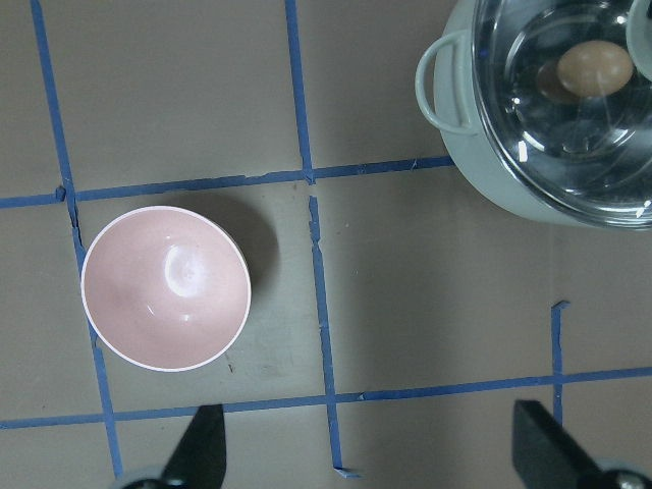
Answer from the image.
Query: Operator question: is the pot near (480,173) to the gripper's left in this view? Return a boolean.
Result: false
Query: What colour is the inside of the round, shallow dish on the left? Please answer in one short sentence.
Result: The inside of the dish is pink.
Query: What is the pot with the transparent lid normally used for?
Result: Cooking food
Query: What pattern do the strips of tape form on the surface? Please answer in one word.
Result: Grid
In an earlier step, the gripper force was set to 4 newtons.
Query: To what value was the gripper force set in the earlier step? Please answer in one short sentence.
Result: The gripper force was set to 4 newtons.
Query: Vertically, in the gripper's view, how far is the pot near (480,173) from the jaws' center line (centimeters)? Just the number. Count up as positive.
Result: 9.2
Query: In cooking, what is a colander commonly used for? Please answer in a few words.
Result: Draining liquid from food
Query: Advance the TCP 30 centimeters along its approach direction: would it remain short of the pot near (480,173)? Return a boolean.
Result: false
